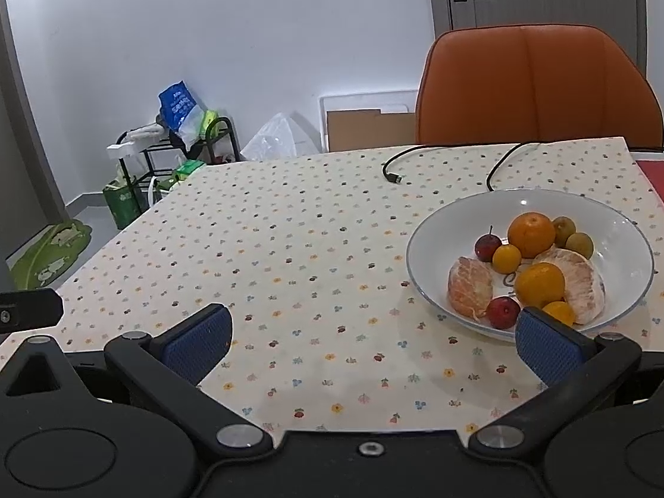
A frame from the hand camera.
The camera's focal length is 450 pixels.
(1) Which border of the image, left or right, is nearer to the white bowl @ (449, 231)?
Solution: right
(2) Suppose two grippers wait at opposite side edges of the image. Which one, left or right, has the shorter reach to the large orange @ (532, 231)?
Solution: right
(3) Would cropping away the left half of the photo leave the large orange @ (532, 231) in it?
Solution: yes
